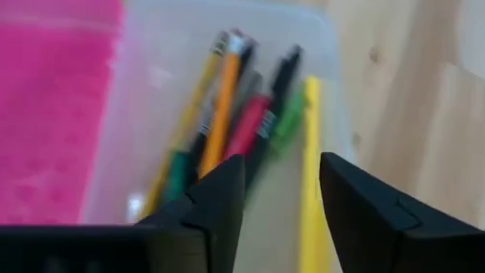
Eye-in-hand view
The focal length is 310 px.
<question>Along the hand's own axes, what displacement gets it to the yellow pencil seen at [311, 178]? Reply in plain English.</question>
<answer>To get to the yellow pencil seen at [311, 178]: 23 millimeters to the right, 44 millimeters down and 65 millimeters forward.</answer>
